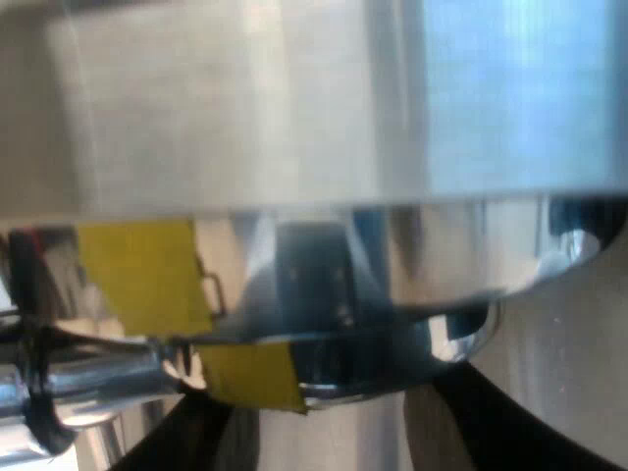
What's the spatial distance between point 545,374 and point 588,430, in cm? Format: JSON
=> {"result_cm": 2.1}
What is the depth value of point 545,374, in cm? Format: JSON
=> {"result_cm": 16.8}
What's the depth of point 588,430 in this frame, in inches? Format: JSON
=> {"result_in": 6.7}
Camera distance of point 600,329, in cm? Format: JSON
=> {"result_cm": 16.1}
